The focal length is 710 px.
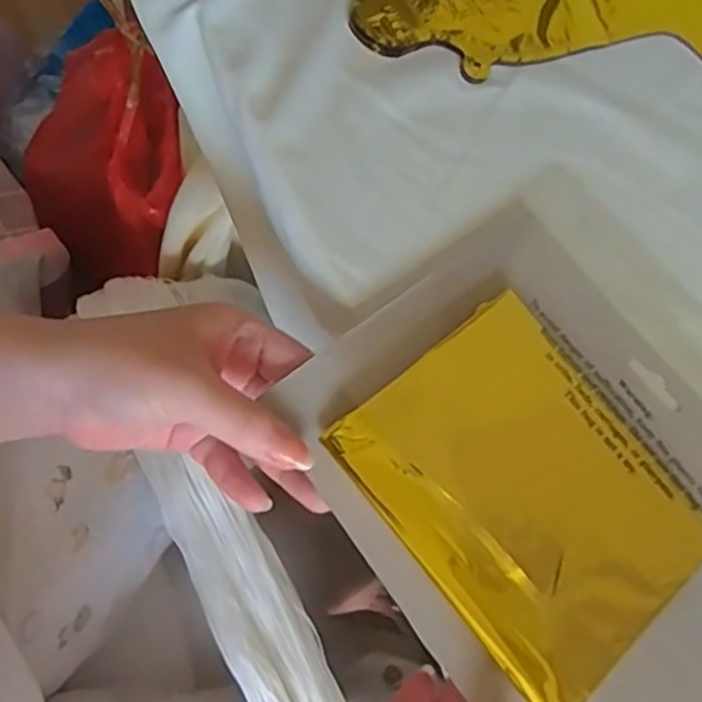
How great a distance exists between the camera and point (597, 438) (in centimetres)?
32.8

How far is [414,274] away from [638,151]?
145mm

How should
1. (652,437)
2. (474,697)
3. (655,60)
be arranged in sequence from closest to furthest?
(474,697), (652,437), (655,60)

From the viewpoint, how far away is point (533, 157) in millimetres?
372

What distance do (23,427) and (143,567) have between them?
0.235 m

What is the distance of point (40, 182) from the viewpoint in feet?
2.264

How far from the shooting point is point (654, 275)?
1.205 ft

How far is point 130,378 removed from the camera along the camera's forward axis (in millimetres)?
296

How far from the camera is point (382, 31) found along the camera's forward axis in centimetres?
37.5

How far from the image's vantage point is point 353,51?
37.0cm

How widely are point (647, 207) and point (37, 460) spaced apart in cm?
39.6

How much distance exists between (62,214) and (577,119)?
534mm

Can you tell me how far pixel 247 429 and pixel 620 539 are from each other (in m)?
0.153

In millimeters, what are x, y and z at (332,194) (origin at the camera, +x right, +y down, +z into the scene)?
(-10, -78, 346)

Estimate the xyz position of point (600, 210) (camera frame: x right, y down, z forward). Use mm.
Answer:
(122, -73, 371)

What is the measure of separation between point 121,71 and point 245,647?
1.404 ft

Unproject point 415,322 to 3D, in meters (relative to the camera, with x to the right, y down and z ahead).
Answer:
(0.027, -0.015, 0.329)

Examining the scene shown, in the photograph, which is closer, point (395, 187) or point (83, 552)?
point (395, 187)

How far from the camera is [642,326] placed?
35.8 cm

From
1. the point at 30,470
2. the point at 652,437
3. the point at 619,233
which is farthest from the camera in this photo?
the point at 30,470

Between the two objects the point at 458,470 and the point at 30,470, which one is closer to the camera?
the point at 458,470

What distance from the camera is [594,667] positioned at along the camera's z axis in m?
0.304

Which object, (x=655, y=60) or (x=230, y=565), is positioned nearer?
(x=655, y=60)
